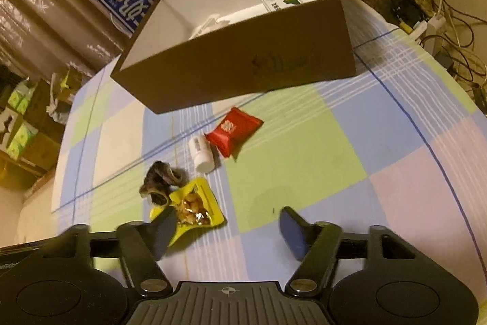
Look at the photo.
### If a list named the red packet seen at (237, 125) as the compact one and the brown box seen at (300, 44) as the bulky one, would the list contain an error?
no

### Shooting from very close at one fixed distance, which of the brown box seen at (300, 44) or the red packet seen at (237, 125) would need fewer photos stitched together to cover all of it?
the red packet

